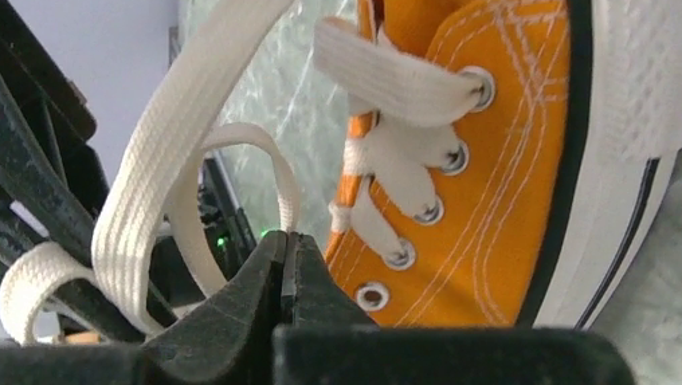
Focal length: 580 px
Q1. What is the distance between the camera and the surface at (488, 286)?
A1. 14.0 cm.

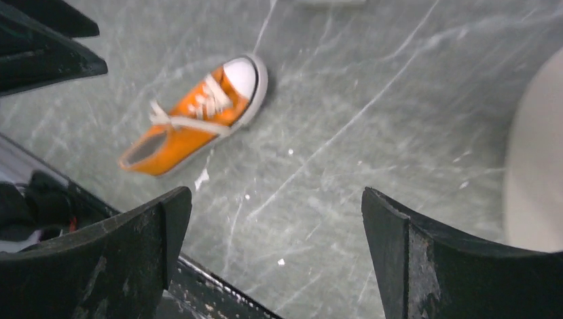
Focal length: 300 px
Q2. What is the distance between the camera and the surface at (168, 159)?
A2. 43.8 cm.

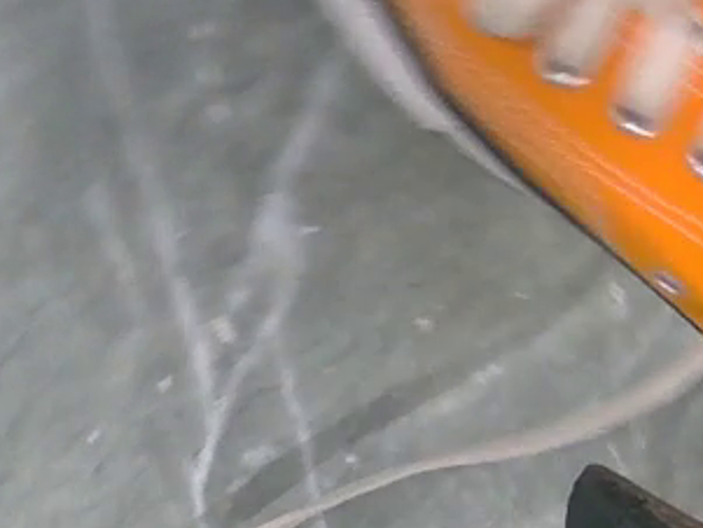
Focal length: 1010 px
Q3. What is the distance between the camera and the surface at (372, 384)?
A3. 24.8 cm.

